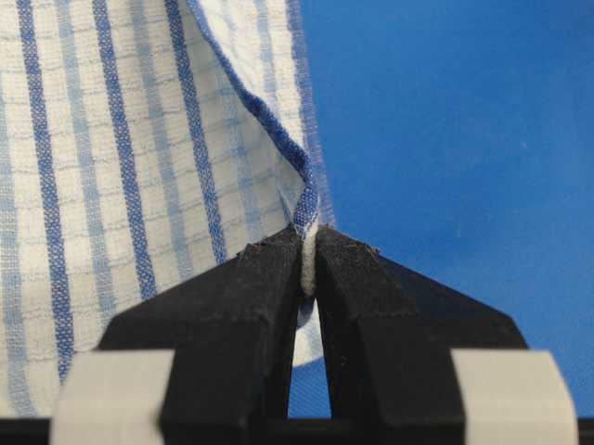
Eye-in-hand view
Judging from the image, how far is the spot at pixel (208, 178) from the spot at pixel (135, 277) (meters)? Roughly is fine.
Approximately 0.04 m
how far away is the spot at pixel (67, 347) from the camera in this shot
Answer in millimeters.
Approximately 198 mm
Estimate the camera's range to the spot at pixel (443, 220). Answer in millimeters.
Approximately 248 mm
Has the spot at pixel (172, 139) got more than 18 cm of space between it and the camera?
Yes
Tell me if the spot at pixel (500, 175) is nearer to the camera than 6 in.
No
